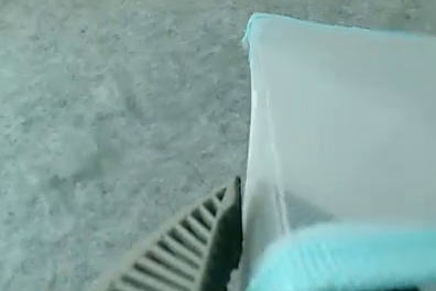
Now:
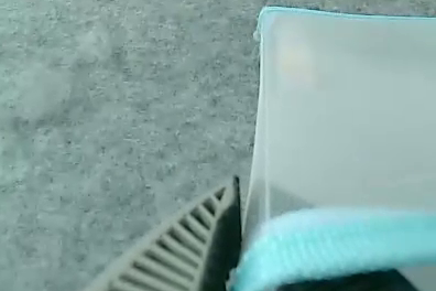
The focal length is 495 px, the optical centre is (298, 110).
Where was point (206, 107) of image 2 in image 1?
[217, 136]
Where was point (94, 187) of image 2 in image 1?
[133, 229]
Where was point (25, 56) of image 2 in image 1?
[51, 119]
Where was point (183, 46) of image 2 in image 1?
[186, 82]
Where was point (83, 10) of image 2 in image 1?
[91, 65]
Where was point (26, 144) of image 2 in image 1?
[68, 200]
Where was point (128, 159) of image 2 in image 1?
[158, 197]
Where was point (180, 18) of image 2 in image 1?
[178, 55]
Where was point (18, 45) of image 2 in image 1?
[43, 110]
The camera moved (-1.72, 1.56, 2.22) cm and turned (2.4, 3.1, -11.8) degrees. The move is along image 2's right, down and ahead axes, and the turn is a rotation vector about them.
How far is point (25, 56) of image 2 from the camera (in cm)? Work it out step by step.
In image 1: (51, 119)
Lens distortion: small
Corrected for the turn = (51, 119) rotated by (-2.4, -3.1, 11.8) degrees = (18, 85)
Parallax in y = 85 - 56 = 29 px
Pixels from centre = 85 - 110 = -25 px
Depth = (focal length * move down - pixels from centre * move ahead) / parallax = (495 * 1.56 - (-25) * 2.22) / 29 = (772.2 - (-55.5)) / 29 = 827.7 / 29 = 28.5 cm
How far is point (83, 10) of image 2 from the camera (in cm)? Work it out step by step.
In image 1: (91, 65)
Lens distortion: small
Corrected for the turn = (91, 65) rotated by (-2.4, -3.1, 11.8) degrees = (72, 40)
Parallax in y = 40 - 10 = 30 px
Pixels from centre = 40 - 110 = -70 px
Depth = (focal length * move down - pixels from centre * move ahead) / parallax = (495 * 1.56 - (-70) * 2.22) / 30 = (772.2 - (-155.4)) / 30 = 927.6 / 30 = 30.9 cm
